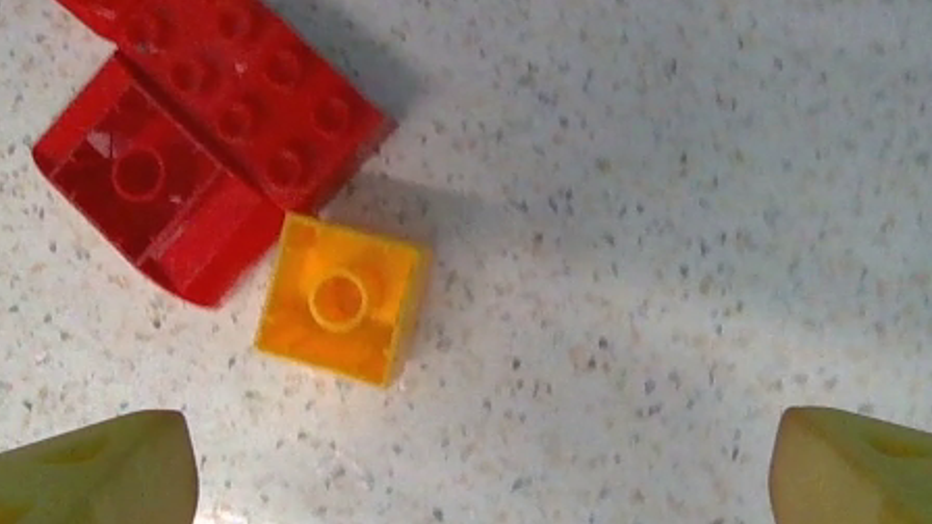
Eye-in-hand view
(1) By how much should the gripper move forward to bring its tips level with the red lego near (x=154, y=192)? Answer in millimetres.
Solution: about 95 millimetres
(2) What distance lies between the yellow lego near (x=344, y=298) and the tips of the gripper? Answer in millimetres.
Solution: about 94 millimetres
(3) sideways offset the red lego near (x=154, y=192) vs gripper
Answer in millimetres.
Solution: 74 millimetres left
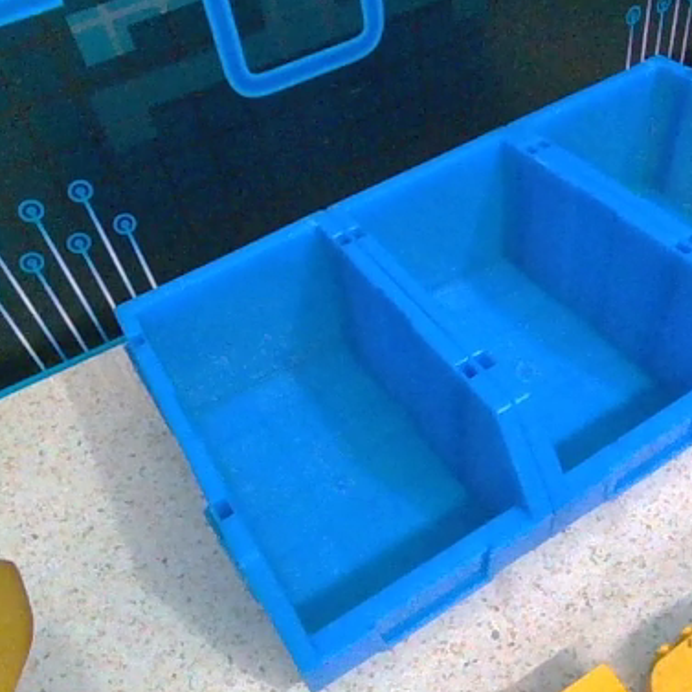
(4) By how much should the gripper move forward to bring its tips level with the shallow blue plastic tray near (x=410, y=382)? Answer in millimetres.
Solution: about 322 millimetres
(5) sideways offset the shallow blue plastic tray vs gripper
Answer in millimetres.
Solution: 20 millimetres right
